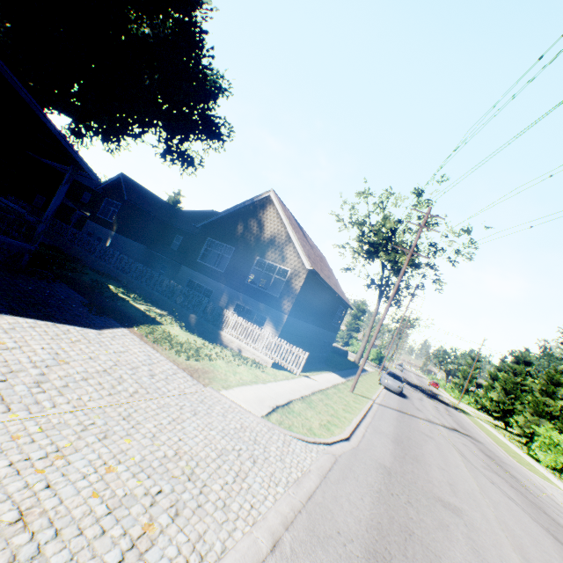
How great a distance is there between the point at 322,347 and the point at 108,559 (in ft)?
86.1

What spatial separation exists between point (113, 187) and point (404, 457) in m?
33.2

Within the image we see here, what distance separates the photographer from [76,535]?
2807mm

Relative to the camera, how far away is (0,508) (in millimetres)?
2766

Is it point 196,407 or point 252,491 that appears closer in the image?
point 252,491

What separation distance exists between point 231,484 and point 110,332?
640cm

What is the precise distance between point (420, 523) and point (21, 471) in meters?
7.21

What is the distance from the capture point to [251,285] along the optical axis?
780 inches

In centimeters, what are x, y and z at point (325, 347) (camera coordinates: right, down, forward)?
(452, 690, 2925)

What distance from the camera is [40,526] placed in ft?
9.02

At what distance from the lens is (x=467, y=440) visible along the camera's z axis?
60.7ft

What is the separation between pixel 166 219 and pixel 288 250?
1856 cm

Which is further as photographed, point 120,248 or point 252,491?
point 120,248

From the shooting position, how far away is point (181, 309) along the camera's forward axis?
18375 mm

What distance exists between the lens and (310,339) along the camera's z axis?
24.1 meters

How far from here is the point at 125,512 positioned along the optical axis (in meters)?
3.27

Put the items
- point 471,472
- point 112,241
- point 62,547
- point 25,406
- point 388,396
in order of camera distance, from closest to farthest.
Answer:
1. point 62,547
2. point 25,406
3. point 471,472
4. point 388,396
5. point 112,241

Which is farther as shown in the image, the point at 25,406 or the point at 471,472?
the point at 471,472

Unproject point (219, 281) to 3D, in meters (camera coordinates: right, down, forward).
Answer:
(-4.62, -0.03, 20.97)

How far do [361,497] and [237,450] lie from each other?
2885 millimetres

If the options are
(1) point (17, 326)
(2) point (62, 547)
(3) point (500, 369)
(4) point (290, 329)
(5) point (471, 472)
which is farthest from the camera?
(3) point (500, 369)

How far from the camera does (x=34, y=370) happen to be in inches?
205

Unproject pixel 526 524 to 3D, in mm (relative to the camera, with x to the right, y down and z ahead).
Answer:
(7581, 7527, 8711)
